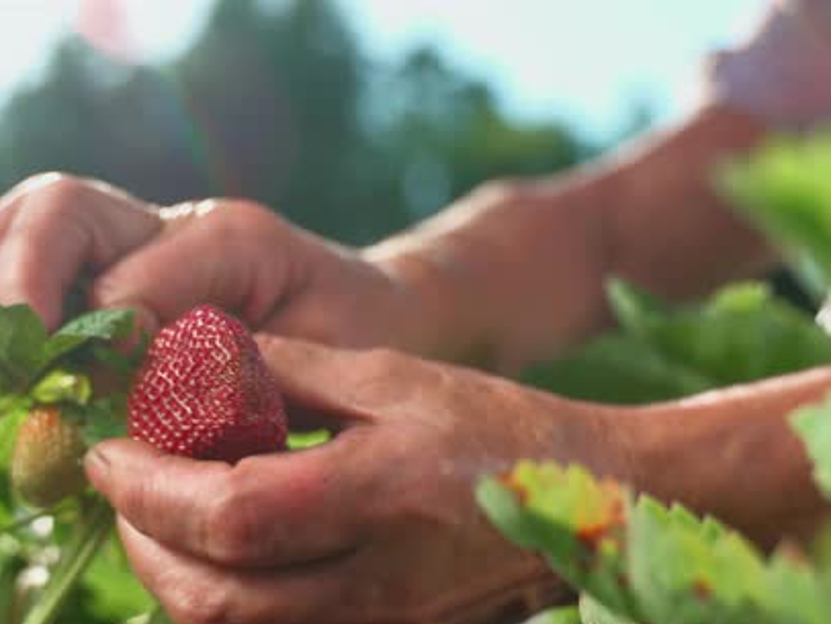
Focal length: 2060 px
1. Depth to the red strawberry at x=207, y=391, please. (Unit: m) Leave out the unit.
0.514
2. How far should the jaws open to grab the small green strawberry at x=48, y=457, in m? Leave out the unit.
0.018
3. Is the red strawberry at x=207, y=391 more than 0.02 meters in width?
Yes.
